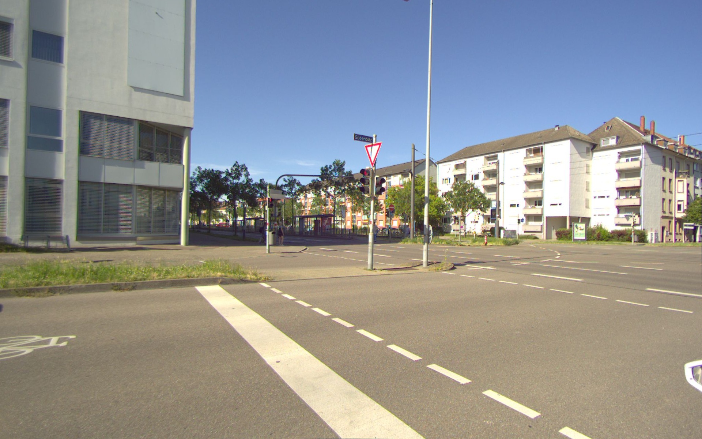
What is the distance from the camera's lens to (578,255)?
18.3 m

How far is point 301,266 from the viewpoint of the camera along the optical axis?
1158 cm

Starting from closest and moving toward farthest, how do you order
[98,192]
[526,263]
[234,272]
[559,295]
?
[559,295] < [234,272] < [526,263] < [98,192]

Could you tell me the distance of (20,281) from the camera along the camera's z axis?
6512mm

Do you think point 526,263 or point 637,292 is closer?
point 637,292

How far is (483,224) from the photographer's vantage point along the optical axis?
64.4m

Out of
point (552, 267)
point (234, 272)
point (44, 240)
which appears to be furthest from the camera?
point (44, 240)

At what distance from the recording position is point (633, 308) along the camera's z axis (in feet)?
21.6

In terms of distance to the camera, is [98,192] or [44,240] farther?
[98,192]

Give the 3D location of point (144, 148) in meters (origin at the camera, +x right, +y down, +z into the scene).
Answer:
(-12.06, -4.09, 20.78)

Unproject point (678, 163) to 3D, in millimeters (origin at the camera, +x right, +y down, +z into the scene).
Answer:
(55612, -9660, 61610)

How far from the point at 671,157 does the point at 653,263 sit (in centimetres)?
6231

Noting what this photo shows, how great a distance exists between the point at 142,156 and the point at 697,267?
1035 inches

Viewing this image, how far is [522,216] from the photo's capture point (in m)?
54.8

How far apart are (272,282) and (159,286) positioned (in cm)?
235

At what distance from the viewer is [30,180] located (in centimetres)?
1775

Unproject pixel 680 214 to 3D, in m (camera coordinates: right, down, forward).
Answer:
(47.92, -1.07, 52.83)

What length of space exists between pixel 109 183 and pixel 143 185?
1.66 meters

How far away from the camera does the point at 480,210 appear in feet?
218

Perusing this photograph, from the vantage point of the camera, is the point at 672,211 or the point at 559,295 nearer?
the point at 559,295

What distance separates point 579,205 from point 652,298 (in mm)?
57388

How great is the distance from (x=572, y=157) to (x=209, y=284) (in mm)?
60933

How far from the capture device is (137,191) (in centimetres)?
2064
